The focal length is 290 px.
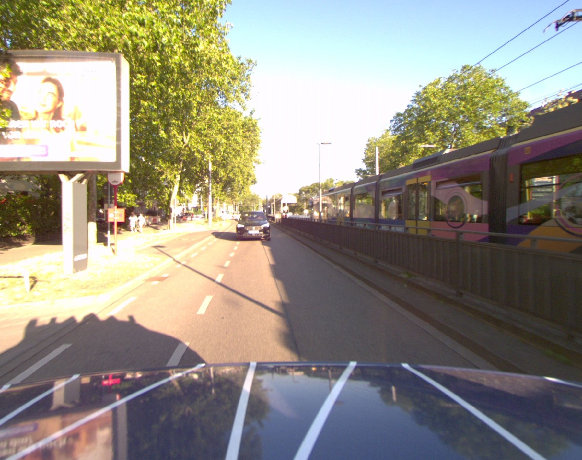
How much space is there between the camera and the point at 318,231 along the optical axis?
13447 mm

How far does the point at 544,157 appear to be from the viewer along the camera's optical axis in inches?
243

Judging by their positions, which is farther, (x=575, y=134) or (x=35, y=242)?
(x=35, y=242)

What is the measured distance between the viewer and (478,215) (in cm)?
785

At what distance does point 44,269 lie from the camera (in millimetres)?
7446

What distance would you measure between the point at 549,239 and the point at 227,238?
601 inches

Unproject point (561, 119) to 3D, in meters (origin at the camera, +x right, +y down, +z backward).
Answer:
(5.02, -2.11, -6.21)

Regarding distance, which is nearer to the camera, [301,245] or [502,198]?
[502,198]

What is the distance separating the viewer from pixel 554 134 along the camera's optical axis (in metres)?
6.20

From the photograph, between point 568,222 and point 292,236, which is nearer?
point 568,222

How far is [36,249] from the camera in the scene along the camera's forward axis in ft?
40.0

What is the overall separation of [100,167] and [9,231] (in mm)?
10083

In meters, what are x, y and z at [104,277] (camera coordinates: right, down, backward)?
(-4.64, 1.18, -6.81)

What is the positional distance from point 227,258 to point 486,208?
25.1ft

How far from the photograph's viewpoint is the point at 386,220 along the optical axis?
504 inches

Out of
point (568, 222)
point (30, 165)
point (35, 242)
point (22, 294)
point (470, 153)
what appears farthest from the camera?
point (35, 242)

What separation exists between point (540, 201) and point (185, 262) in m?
9.19

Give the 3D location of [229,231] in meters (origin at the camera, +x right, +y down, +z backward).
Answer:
(-5.29, 0.15, -24.15)

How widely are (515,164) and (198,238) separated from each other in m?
15.2

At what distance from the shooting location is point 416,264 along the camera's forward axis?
5.57 m

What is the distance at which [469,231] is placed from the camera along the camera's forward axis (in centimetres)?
819

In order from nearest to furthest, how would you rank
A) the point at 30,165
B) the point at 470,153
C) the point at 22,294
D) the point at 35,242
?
the point at 22,294, the point at 30,165, the point at 470,153, the point at 35,242

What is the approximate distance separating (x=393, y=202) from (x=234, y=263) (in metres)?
6.84
